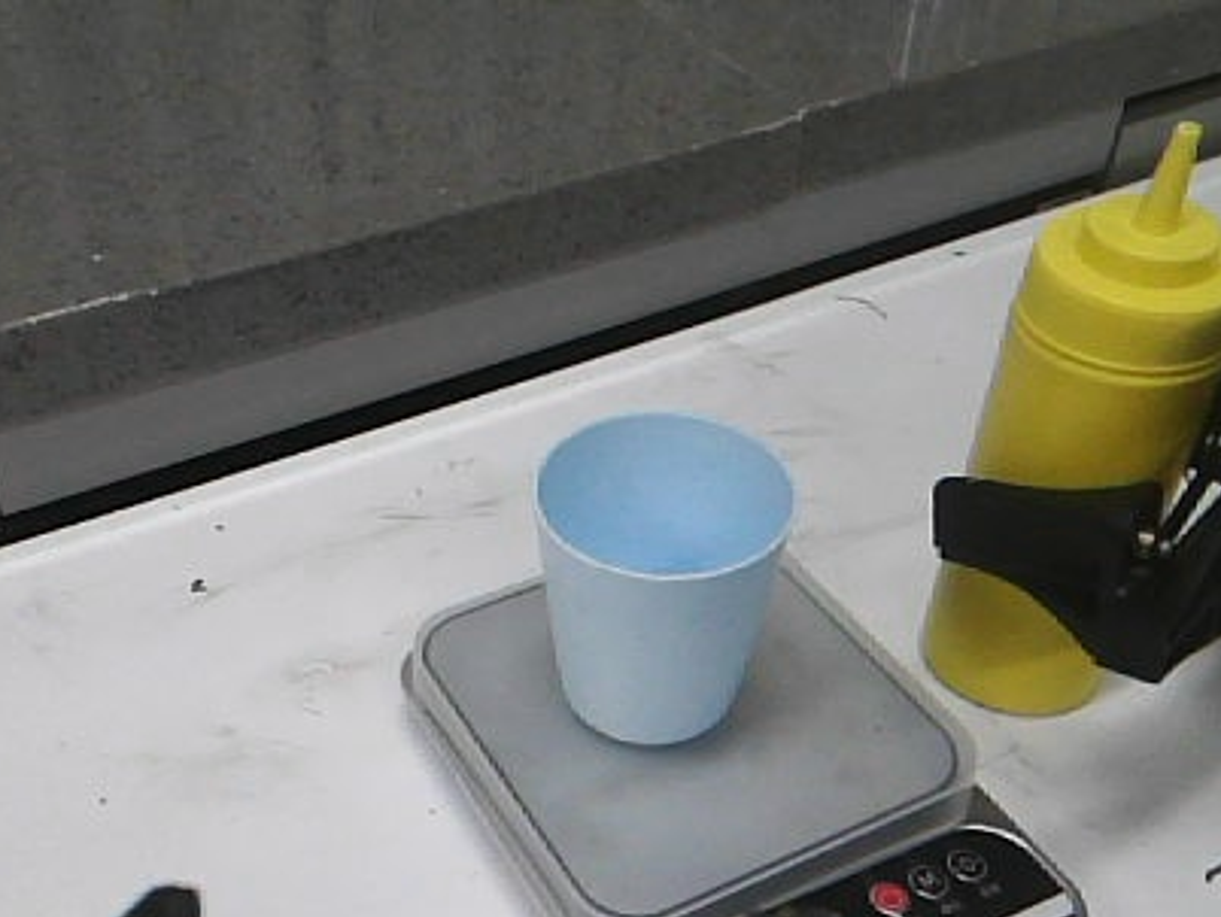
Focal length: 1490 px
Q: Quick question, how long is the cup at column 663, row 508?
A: 9.9 cm
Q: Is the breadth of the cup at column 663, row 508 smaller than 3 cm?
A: No
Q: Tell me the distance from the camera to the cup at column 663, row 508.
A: 46.1 cm
